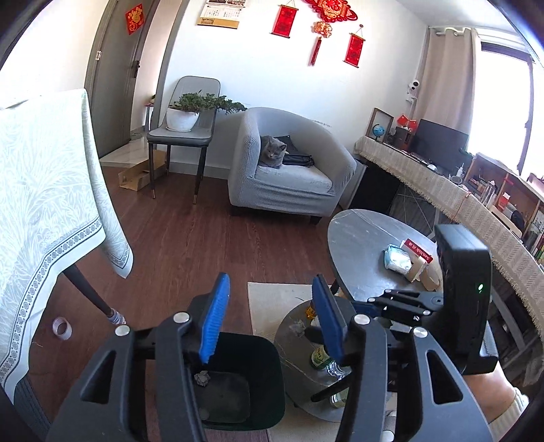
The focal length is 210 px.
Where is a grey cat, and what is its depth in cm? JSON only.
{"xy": [272, 155], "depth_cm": 104.4}
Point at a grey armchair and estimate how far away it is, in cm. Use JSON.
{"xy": [289, 169], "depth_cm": 118.0}
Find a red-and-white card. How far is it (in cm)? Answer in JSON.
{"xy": [417, 251], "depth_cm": 35.1}
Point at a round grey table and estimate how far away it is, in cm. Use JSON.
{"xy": [367, 251], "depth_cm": 36.6}
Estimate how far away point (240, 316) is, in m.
0.744
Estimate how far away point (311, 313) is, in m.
0.639
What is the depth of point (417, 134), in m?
1.447
